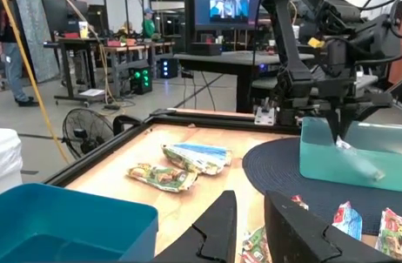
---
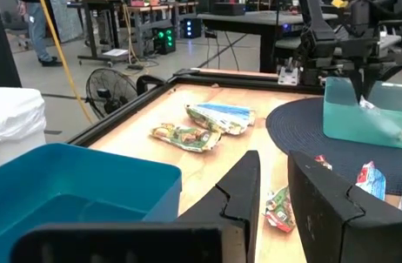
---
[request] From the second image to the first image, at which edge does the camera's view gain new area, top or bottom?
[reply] top
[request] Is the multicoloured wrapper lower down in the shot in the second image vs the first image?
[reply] no
